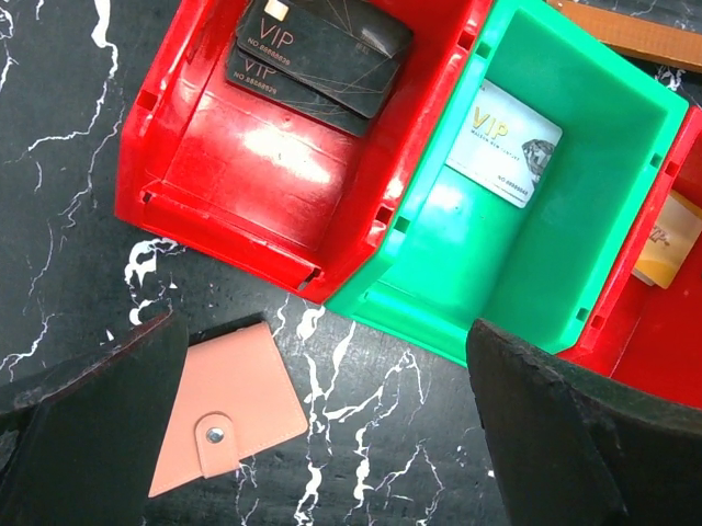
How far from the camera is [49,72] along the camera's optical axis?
247 millimetres

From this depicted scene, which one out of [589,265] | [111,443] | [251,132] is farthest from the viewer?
[251,132]

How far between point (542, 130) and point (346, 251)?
0.165 m

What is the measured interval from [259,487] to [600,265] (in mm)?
245

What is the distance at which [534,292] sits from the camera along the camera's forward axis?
11.02 inches

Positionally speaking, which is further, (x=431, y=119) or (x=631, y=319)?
(x=631, y=319)

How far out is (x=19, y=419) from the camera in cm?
6.8

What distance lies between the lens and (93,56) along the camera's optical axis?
251mm

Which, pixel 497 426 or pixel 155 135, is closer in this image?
pixel 497 426

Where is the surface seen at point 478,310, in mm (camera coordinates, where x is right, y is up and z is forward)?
(84, -32, 317)

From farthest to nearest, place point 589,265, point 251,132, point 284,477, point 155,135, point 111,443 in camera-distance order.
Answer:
point 284,477 → point 251,132 → point 589,265 → point 155,135 → point 111,443

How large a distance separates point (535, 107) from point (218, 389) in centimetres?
25.5

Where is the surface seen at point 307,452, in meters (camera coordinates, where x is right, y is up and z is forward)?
(-0.029, -0.125, 0.310)

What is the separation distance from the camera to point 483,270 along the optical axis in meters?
0.314

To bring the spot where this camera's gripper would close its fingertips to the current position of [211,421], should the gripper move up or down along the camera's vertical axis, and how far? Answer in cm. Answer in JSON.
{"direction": "down", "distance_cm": 7.2}

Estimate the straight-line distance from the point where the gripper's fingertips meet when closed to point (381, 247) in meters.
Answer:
0.075

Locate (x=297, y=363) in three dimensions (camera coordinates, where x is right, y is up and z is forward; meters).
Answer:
(-0.034, -0.064, 0.300)

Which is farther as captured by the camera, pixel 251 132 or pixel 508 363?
pixel 251 132

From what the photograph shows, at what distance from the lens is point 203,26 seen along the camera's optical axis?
20.5 centimetres

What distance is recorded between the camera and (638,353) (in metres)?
0.335

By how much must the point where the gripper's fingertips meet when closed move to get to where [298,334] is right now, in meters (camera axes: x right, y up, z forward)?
(-0.024, -0.026, 0.149)

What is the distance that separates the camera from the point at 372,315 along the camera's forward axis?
0.252 m

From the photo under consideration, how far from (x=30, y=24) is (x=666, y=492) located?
1.043ft

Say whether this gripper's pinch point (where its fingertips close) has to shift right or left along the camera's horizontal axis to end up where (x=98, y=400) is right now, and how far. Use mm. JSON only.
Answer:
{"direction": "left", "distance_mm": 42}

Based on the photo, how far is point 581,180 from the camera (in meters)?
0.281

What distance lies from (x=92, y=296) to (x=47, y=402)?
214 millimetres

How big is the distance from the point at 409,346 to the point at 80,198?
0.721 feet
